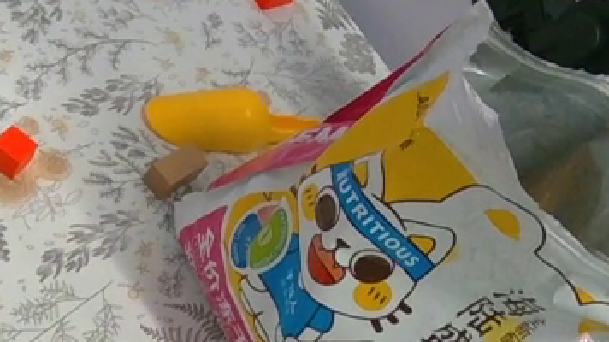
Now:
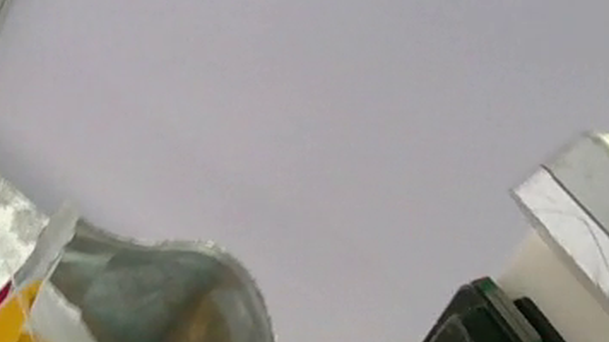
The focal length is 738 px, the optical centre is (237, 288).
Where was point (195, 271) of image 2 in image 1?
[583, 113]
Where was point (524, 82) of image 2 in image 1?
out of view
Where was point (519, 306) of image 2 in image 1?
moved
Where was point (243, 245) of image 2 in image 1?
hidden
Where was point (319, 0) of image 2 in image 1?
out of view
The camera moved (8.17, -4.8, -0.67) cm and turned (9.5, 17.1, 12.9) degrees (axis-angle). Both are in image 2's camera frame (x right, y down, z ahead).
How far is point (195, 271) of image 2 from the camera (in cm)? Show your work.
Same point in image 1: (583, 113)
Lens distortion: small
With the camera's turn undone = (583, 113) rotated by (-9.5, -17.1, -12.9) degrees = (308, 206)
Disparity in x = 308 - 195 = 113 px
Pixels from centre = 308 - 237 = 71 px
Depth = (focal length · move right - pixels from centre · move ahead) / disparity = (738 · 8.17 - 71 · (-0.67)) / 113 = (6029.46 - (-47.57)) / 113 = 6077.03 / 113 = 53.8 cm
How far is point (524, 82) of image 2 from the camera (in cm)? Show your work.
Same point in image 1: out of view, so can't triangulate
Depth by eye ≈ 70.6 cm
